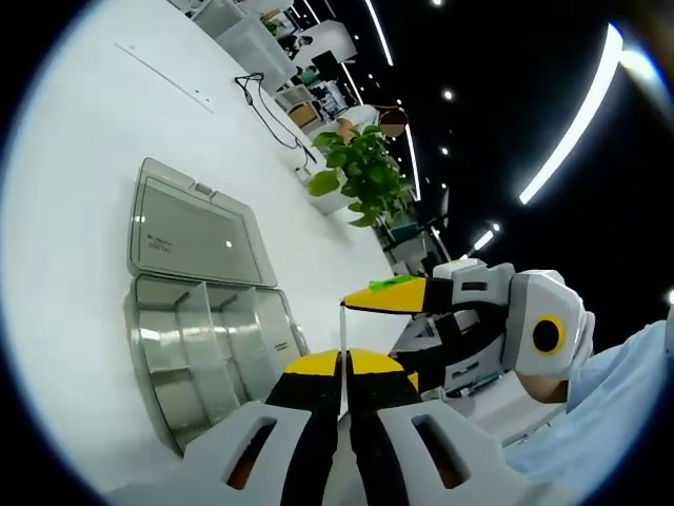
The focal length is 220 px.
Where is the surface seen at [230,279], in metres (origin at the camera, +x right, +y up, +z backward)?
(-0.095, -0.024, -0.170)

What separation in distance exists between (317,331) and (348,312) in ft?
0.548

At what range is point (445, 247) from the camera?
535.5 centimetres

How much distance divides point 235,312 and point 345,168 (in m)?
0.509

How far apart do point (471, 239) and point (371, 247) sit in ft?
14.601

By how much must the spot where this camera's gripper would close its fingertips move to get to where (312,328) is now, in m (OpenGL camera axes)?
(-0.051, -0.062, -0.216)

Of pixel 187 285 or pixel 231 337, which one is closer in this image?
pixel 187 285

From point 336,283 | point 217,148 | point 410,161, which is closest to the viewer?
point 217,148

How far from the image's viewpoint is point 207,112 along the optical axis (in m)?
0.302

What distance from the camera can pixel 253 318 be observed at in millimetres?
182

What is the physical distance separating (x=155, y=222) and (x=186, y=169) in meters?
0.128

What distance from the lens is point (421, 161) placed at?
4.930 metres

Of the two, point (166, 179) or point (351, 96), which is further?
point (351, 96)

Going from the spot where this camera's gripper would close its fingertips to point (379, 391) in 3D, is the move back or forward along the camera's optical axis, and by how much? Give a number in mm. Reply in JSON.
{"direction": "back", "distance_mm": 49}

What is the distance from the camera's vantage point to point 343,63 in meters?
3.881

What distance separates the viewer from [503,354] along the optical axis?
128 millimetres

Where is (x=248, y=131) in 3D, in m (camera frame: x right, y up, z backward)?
(-0.227, 0.289, -0.443)

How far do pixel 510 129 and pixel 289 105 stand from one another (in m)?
3.158

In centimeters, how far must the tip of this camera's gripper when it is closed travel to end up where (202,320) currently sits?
10.2

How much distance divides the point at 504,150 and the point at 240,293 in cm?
388.8

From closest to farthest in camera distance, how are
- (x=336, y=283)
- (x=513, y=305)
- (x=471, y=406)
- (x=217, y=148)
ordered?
(x=513, y=305) → (x=217, y=148) → (x=336, y=283) → (x=471, y=406)

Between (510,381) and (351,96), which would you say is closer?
(510,381)

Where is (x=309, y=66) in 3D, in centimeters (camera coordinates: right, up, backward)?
(-59.6, 329.6, -292.2)

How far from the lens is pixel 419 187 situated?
535.3 centimetres

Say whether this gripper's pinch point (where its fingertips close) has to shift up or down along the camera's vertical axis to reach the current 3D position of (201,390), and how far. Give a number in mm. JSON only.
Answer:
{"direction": "down", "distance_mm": 51}

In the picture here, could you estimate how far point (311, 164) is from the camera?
87.2cm

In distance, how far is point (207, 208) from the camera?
0.670ft
